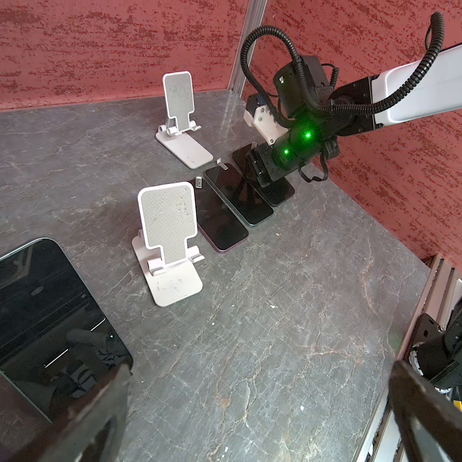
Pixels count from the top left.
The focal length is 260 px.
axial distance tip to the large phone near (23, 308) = 3.2 in.
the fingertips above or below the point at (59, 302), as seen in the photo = Below.
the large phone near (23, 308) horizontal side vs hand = Left.
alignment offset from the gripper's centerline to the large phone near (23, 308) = Left by 6.8 in / down by 1.8 in.
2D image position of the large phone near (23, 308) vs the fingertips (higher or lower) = Higher.
